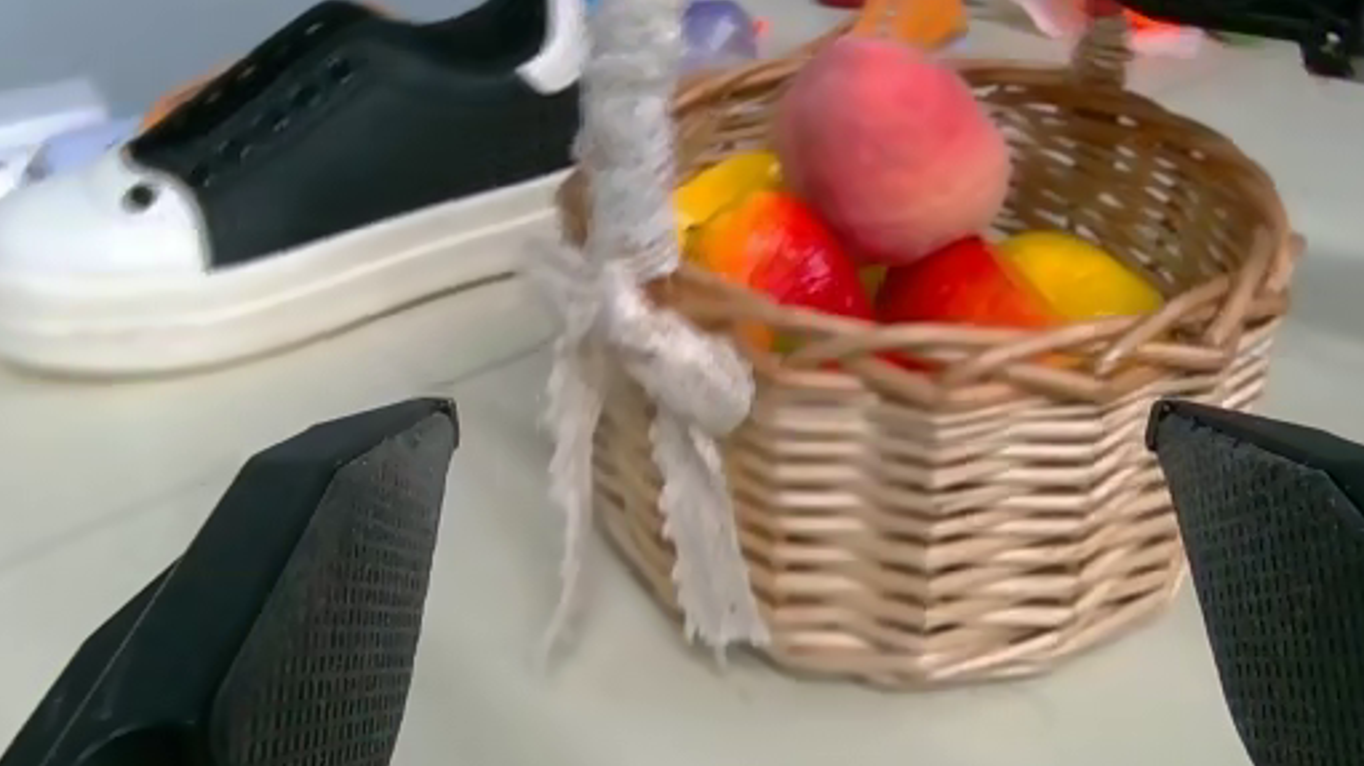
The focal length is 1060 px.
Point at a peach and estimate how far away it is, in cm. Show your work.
Pixel: (890, 145)
Opposite edges: (810, 65), (971, 233)
Size in pixels = sqrt((971 - 810)^2 + (233 - 65)^2) = 233 px
Real size: about 6.4 cm
Depth = focal length * real size / size in pixels = 1060 * 6.4 / 233 = 29.1 cm
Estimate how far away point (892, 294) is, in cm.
30.0
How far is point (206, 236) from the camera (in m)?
0.383
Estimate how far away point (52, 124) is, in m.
0.552
